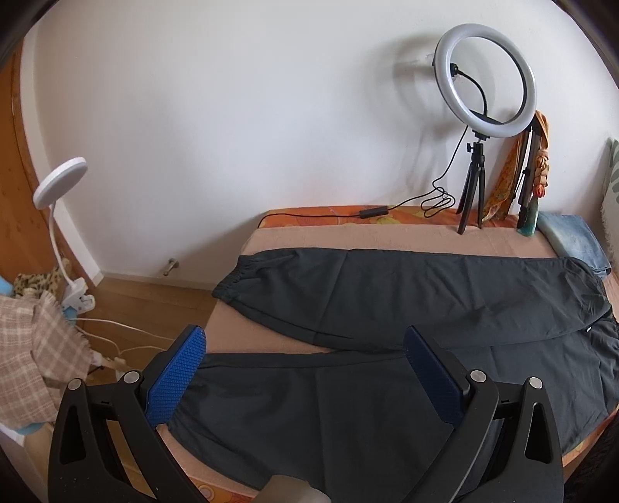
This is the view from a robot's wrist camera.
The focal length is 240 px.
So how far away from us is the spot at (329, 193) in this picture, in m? 0.591 m
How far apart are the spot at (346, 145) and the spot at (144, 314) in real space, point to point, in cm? 100.3 cm
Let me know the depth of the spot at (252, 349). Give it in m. 0.312 m
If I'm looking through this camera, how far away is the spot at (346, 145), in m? 0.504 m
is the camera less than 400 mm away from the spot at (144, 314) No
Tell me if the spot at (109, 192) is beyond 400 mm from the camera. Yes
